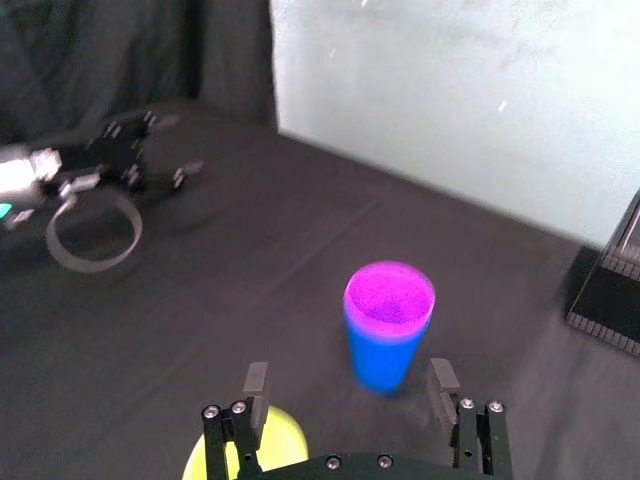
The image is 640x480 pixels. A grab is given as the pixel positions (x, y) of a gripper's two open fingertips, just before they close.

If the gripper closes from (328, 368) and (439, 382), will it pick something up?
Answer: No

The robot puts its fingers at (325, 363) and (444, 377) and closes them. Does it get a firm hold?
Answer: No

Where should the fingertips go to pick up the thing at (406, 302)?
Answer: [[330, 312], [442, 330]]

